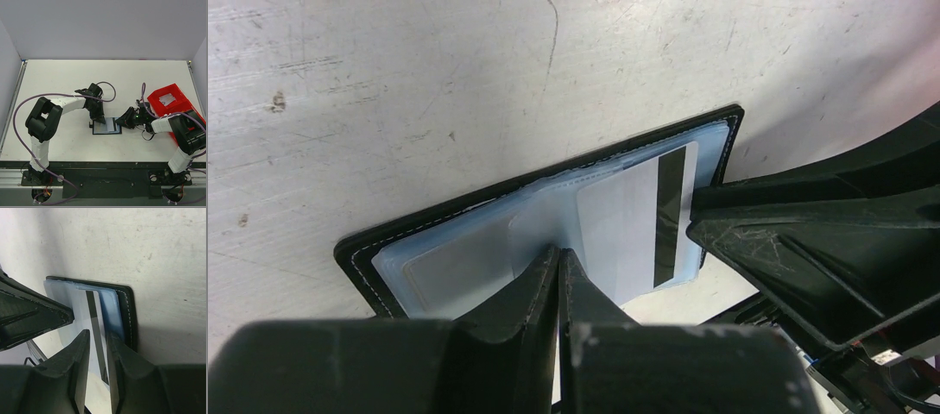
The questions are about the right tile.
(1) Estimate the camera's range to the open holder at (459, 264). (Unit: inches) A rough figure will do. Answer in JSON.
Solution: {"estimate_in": 5}
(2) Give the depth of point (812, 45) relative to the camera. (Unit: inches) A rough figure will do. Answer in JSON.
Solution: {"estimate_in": 6}
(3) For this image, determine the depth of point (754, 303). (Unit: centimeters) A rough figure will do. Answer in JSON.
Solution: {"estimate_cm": 41}
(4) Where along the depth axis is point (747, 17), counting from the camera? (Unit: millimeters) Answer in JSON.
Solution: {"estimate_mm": 126}
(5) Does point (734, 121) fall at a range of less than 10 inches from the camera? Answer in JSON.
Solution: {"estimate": true}
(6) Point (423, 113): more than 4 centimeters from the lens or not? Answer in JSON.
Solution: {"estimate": true}
